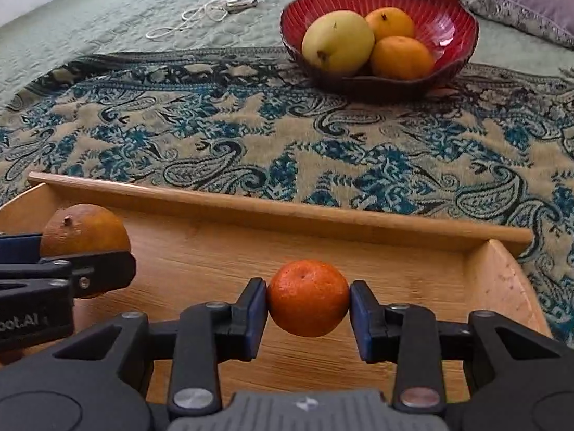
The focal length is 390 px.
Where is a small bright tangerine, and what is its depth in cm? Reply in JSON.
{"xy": [308, 297], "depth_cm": 12.6}
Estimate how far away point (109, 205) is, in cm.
25.4
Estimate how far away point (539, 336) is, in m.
0.073
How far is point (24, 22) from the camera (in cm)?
92.5
